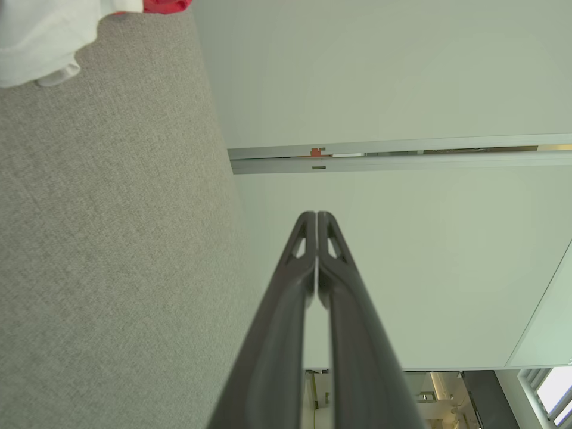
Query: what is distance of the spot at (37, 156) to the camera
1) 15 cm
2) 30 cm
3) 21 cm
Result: 1)
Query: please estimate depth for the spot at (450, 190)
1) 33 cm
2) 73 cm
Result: 2)
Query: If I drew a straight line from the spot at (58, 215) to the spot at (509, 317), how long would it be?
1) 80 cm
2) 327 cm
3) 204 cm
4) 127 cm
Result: 4)
